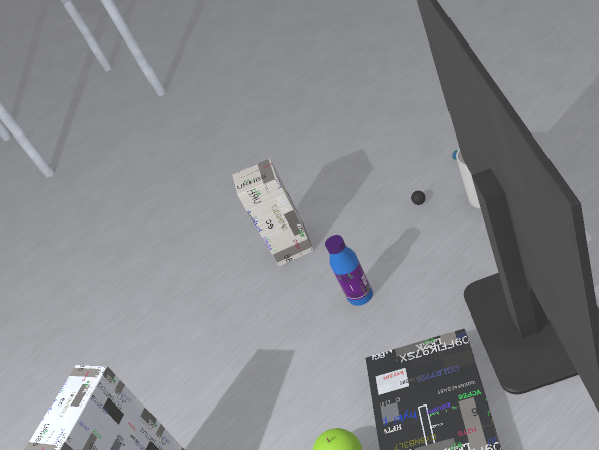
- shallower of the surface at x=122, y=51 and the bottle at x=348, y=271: The bottle at x=348, y=271
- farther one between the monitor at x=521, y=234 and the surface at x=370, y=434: The surface at x=370, y=434
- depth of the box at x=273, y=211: 1.26 meters
